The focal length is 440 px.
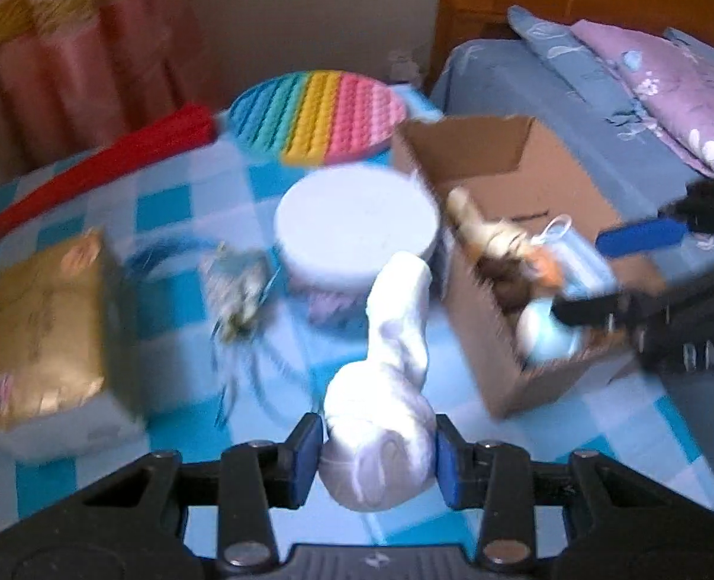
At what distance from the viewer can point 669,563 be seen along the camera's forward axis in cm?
4.3

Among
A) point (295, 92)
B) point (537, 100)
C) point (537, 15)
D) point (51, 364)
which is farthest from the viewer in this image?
point (537, 15)

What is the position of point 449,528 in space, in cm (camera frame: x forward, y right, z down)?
(21.5, 5.1, 13.2)

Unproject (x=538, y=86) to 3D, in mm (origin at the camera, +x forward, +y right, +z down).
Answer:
(831, 388, -453)

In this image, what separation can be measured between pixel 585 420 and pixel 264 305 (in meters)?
0.24

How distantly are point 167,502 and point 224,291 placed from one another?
22.6cm

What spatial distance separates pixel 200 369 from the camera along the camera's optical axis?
0.28 meters

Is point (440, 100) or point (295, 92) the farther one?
point (440, 100)

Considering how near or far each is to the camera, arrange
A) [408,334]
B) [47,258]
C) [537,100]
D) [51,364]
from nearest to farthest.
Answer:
[408,334], [51,364], [47,258], [537,100]

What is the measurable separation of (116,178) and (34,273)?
7.64 inches

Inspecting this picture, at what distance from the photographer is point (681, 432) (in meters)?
0.25

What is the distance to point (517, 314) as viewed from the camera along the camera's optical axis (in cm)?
30.4

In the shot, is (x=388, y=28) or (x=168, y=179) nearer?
(x=168, y=179)

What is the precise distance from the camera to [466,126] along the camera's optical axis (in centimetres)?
34.9

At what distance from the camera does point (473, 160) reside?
1.250 feet

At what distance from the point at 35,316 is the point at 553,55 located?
1089 millimetres

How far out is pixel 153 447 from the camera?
240 mm

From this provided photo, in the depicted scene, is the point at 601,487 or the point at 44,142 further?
the point at 44,142

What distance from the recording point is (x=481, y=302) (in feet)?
0.78

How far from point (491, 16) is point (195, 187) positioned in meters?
0.97

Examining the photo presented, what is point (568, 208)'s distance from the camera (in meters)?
0.34

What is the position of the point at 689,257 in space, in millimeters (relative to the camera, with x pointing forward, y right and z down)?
(528, 501, -59)

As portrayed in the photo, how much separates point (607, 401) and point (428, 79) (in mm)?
1148
